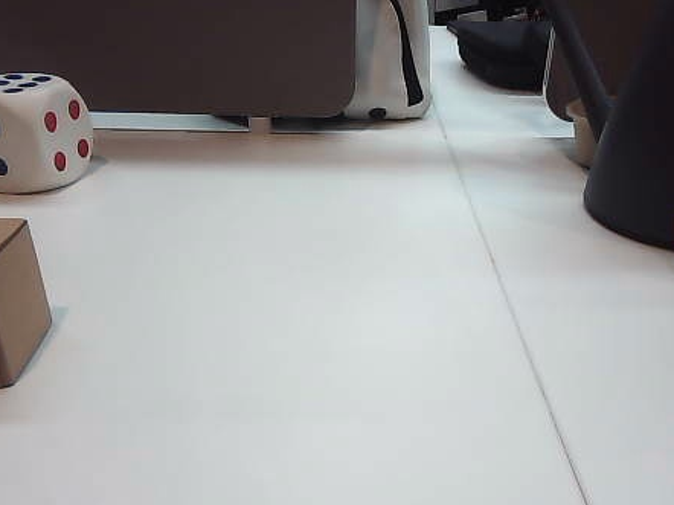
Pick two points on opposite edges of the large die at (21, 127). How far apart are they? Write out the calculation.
Actual size ≈ 10.1 cm
Edges: (21, 73), (21, 192)
Apparent size = 192 - 73 = 119 px
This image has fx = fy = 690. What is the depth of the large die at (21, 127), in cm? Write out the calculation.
Distance from the camera = focal length · actual size / apparent size = 690 · 10.1 / 119 = 58.6 cm
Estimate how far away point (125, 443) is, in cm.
32.5
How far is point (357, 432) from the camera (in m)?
0.335
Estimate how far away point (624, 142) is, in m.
0.528
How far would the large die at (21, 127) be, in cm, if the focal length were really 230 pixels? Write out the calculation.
Distance from the camera = focal length · actual size / apparent size = 230 · 10.1 / 119 = 19.5 cm
